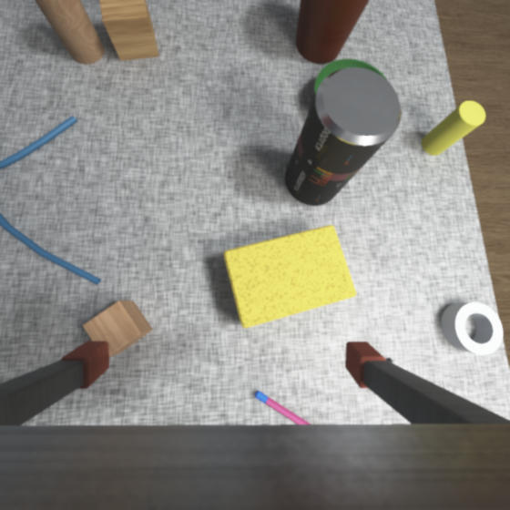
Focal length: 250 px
The sideways and vertical offset from the gripper's axis to the can at pixel column 341, row 133 is 0.07 m right and 0.13 m up.
The sideways and vertical offset from the gripper's axis to the cylinder at pixel column 453, row 127 is 0.24 m right and 0.17 m up.
The sideways and vertical offset from the gripper's axis to the pencil is 0.04 m right and 0.11 m down.
The sideways and vertical offset from the gripper's axis to the surface at column 66, row 168 is 0.19 m left and 0.13 m up.
The sideways and vertical offset from the gripper's axis to the sponge at pixel column 288, row 275 is 0.05 m right and 0.02 m up.
The sideways and vertical offset from the gripper's axis to the surface at column 79, row 184 is 0.18 m left and 0.11 m up.
